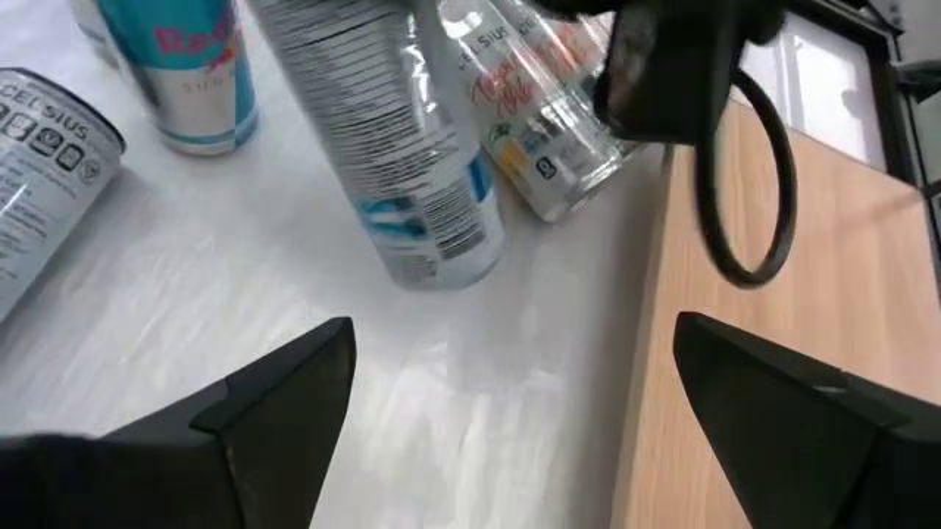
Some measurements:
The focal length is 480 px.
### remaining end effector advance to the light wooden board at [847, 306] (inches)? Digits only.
6.1

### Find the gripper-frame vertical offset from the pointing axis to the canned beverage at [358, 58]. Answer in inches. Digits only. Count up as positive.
2.5

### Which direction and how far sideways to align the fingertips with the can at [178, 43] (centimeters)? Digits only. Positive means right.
-12.3

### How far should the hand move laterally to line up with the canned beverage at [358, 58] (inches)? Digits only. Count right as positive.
-1.7

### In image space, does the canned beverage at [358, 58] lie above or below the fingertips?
Above

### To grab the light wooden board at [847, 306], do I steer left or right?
right

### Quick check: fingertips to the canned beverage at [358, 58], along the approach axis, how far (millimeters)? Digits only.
60

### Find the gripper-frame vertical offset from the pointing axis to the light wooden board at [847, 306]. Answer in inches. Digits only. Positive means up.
-2.6

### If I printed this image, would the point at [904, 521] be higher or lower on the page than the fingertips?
Lower

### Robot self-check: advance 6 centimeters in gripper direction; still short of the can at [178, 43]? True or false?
True

